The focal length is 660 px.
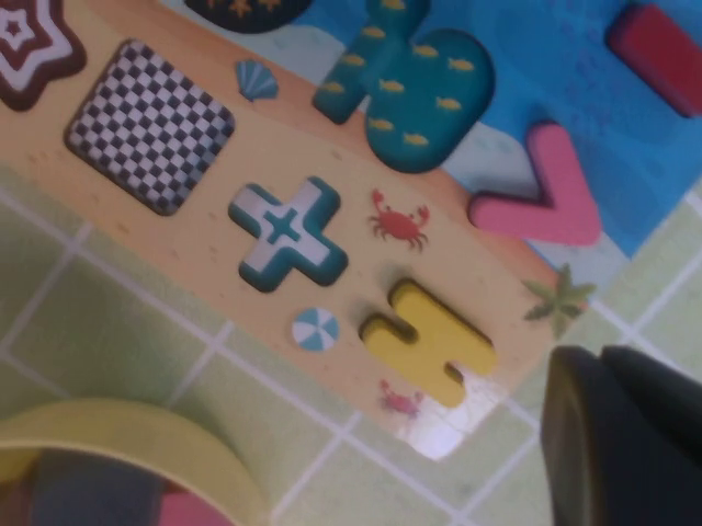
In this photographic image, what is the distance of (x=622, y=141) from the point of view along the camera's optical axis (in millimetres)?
185

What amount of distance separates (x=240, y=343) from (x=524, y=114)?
0.342 feet

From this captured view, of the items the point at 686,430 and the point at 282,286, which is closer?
the point at 686,430

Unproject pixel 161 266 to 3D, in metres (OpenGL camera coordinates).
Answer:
(-0.052, 0.001, -0.190)

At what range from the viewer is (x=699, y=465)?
7.6 cm

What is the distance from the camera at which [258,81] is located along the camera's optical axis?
0.178m

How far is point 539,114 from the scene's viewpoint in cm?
18.2

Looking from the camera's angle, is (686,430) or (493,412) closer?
(686,430)

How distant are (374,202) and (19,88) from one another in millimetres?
99

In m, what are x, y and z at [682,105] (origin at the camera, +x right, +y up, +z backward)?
(0.092, 0.044, -0.180)

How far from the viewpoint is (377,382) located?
202 mm

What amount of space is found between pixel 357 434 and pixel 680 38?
14.4 centimetres

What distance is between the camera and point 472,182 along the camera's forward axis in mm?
186

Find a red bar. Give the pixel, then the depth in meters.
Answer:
[657, 57], 0.175 meters

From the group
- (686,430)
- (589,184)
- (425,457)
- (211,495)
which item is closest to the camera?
(686,430)

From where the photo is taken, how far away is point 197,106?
7.05 inches

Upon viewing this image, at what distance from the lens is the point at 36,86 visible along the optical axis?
6.93 inches

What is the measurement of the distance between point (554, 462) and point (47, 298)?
0.483ft
